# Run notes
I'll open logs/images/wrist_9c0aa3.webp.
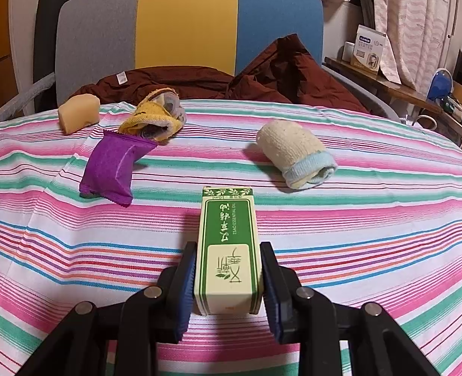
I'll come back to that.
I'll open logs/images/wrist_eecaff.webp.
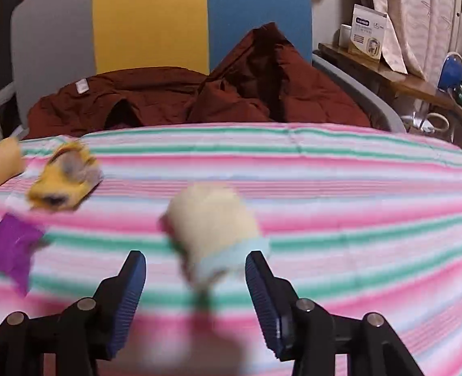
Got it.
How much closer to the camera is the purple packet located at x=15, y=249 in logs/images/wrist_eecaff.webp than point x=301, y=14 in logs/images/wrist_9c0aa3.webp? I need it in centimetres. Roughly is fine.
59
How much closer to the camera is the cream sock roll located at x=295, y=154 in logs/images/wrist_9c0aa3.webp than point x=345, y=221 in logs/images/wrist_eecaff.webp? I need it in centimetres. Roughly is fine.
3
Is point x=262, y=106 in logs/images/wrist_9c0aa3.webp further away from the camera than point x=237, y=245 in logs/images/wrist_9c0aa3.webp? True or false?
True
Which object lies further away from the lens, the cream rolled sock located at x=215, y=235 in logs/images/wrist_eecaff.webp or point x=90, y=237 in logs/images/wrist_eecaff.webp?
point x=90, y=237 in logs/images/wrist_eecaff.webp
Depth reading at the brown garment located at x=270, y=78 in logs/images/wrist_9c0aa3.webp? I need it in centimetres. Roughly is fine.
73
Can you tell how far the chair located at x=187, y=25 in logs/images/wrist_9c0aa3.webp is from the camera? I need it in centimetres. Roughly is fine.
68
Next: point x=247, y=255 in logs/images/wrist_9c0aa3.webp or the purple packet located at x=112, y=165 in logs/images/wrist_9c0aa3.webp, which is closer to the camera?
point x=247, y=255 in logs/images/wrist_9c0aa3.webp
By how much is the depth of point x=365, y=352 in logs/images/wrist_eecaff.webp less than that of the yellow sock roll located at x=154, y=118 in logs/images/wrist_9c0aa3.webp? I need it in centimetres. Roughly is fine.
16
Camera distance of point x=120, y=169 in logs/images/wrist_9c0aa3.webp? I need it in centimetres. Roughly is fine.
16
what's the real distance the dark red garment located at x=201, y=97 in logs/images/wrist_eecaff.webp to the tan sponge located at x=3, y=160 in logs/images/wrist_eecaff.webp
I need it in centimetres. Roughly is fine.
38
